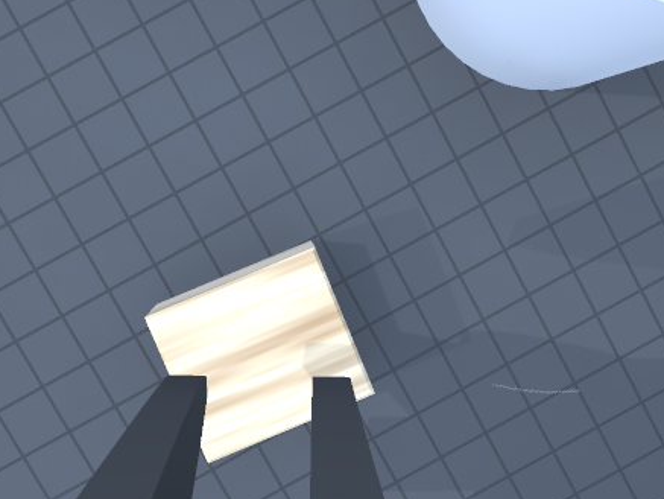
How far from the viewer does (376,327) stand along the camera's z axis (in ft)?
0.590

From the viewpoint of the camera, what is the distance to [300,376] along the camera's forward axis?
16.0cm

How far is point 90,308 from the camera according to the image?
174 mm

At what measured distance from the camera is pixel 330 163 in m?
0.175

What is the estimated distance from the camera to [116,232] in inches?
6.78

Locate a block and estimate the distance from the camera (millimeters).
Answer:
[259,347], 159 millimeters

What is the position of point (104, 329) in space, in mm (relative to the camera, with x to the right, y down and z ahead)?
(-57, 20, 175)

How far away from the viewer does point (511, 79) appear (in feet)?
0.557

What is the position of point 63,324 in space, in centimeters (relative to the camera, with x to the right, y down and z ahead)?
(-6.7, 1.9, 17.4)

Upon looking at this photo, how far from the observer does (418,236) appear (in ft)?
0.585

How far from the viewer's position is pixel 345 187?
0.576ft
